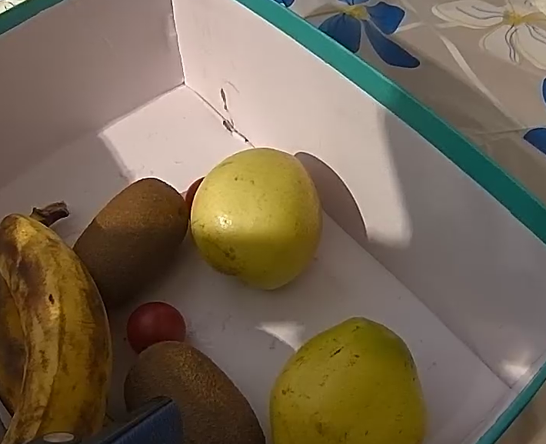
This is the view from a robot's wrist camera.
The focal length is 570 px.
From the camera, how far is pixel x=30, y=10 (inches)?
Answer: around 10.8 in
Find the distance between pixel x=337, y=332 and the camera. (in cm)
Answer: around 21.2 cm
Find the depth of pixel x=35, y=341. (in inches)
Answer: around 8.0 in
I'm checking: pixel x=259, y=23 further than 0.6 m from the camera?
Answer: nope
